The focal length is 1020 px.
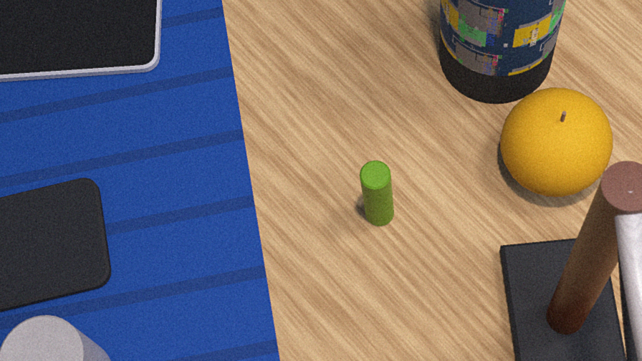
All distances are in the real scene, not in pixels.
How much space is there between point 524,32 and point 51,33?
13.23 inches

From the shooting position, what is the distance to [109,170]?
27.17 inches

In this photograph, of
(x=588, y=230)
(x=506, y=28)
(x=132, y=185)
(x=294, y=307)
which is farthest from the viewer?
(x=132, y=185)

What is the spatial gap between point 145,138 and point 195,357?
0.16m

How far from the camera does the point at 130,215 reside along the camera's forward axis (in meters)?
0.68

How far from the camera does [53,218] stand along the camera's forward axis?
67.1cm

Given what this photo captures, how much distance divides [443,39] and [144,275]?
0.24m

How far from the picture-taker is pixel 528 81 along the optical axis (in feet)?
2.17

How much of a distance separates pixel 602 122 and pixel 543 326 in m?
0.13

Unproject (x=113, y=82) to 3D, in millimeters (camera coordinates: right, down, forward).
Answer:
(-145, -68, 716)

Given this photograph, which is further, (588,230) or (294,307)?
(294,307)

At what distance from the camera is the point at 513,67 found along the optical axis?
2.086ft

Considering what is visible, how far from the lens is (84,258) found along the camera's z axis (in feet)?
2.16

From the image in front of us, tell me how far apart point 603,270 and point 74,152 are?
0.37 metres

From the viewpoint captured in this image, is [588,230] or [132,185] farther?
[132,185]

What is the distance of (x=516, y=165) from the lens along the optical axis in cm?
62.0

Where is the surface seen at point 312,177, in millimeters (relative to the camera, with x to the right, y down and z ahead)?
(-6, -2, 675)

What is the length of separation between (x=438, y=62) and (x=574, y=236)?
0.15 metres

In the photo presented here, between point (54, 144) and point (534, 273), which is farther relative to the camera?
point (54, 144)

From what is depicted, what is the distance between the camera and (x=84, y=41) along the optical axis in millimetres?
721

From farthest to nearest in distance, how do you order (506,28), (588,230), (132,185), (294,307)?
(132,185) → (294,307) → (506,28) → (588,230)

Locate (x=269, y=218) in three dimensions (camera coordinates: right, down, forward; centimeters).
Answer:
(-3.3, 2.5, 66.7)

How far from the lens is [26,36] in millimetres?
727
